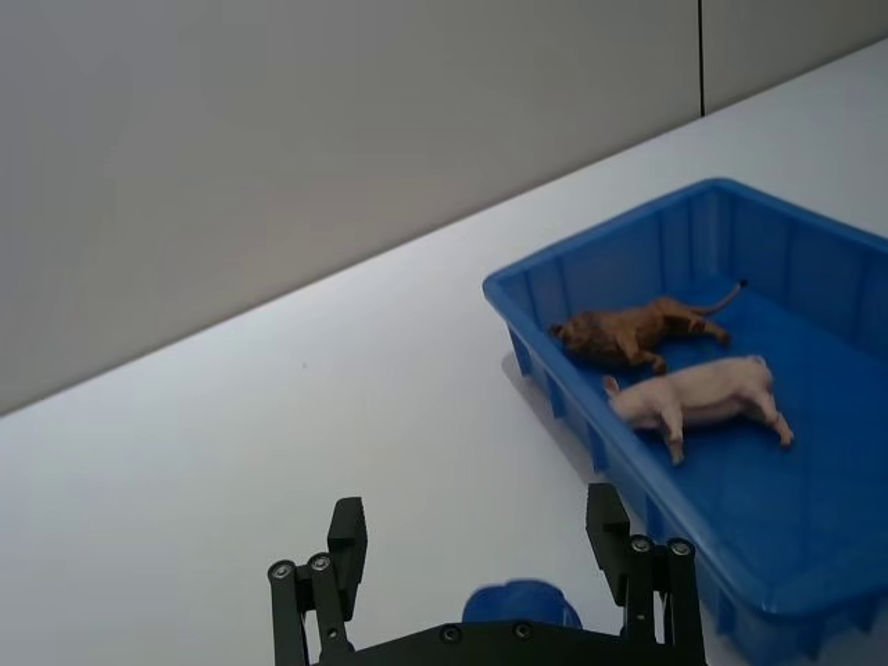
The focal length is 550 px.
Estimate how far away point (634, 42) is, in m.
0.541
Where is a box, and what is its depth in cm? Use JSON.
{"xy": [611, 250], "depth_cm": 34.1}
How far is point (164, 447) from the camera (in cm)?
38.2
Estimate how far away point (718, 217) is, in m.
0.353
